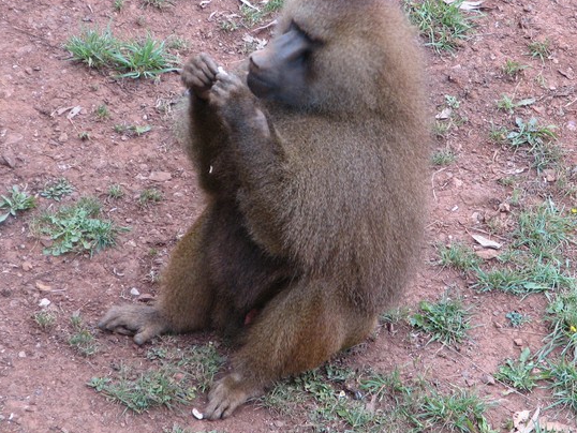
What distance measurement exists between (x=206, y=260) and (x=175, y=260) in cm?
25

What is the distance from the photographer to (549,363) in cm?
1125

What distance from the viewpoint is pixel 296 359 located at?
993 centimetres

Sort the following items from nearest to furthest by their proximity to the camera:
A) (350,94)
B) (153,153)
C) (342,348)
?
(350,94)
(342,348)
(153,153)

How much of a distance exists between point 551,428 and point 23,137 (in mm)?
4117

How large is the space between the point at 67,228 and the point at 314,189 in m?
2.82

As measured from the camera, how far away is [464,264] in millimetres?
12371

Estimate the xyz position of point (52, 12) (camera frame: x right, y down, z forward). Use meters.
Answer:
(-1.78, -1.54, 13.86)

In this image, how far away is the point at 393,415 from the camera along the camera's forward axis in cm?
1029

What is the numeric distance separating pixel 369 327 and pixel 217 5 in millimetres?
4936

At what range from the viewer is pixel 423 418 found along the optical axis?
34.0 feet

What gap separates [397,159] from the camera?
30.4 feet

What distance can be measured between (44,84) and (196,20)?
1904mm

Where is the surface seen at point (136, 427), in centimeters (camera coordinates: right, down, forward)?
(-78, 109, 949)

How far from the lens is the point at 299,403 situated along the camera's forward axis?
10.2 m

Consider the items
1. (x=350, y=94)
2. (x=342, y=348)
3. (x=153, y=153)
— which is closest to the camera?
(x=350, y=94)

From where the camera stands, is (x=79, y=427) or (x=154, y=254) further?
(x=154, y=254)

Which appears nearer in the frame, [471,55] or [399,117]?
[399,117]

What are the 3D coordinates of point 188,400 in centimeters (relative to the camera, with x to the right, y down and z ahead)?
(-54, 99, 990)

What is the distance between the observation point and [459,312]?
38.2 ft

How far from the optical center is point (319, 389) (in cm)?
1045

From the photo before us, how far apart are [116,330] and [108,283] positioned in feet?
2.30

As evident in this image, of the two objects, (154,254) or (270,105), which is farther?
(154,254)
